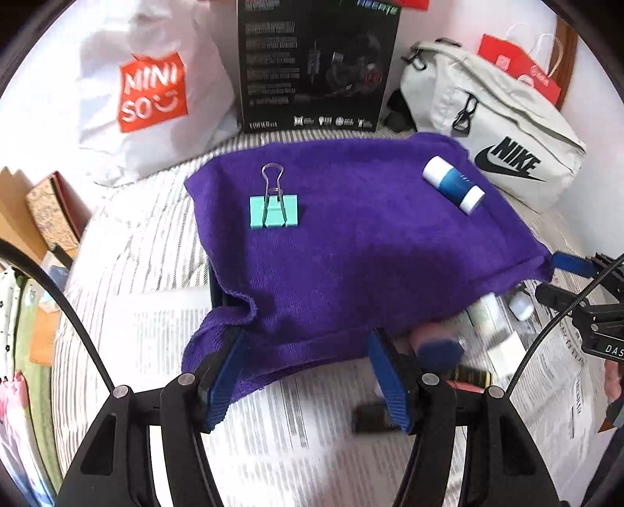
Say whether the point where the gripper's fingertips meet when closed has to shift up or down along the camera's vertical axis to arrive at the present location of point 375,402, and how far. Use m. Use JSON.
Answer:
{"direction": "down", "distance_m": 0.053}

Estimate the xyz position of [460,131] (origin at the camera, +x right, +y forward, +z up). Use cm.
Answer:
(21.4, 24.5, 19.7)

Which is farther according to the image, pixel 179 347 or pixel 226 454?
pixel 179 347

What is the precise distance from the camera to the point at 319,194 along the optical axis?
9.14 inches

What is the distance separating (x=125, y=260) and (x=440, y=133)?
427 mm

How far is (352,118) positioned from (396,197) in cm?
17.4

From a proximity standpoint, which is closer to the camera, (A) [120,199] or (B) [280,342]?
(B) [280,342]

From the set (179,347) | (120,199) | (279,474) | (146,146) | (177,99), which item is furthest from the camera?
(120,199)

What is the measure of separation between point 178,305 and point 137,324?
0.136 ft

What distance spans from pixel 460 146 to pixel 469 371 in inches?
11.47

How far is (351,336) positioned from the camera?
0.134m

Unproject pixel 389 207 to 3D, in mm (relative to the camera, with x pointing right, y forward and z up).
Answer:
(82, 228, 65)

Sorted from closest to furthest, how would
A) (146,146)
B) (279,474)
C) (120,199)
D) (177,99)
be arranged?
1. (279,474)
2. (177,99)
3. (146,146)
4. (120,199)

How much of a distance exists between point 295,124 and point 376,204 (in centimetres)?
19.1

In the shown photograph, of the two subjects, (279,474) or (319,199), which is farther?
(319,199)

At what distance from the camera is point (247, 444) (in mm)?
120

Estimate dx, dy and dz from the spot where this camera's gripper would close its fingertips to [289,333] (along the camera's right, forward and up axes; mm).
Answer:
(-12, 26, -7)

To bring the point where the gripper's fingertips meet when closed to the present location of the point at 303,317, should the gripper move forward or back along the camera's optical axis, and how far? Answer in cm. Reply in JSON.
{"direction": "forward", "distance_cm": 3.4}

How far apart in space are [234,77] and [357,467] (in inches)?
16.59

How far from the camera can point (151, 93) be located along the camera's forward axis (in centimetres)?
15.3

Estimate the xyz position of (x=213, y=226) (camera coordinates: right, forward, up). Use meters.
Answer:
(-0.071, 0.167, 0.033)

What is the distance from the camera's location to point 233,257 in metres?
0.173

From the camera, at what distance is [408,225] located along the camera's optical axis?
21.6cm

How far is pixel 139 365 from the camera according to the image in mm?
137

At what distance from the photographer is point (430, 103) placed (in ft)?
0.855

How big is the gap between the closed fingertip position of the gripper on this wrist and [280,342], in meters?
0.030

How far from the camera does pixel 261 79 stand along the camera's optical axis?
23.6cm
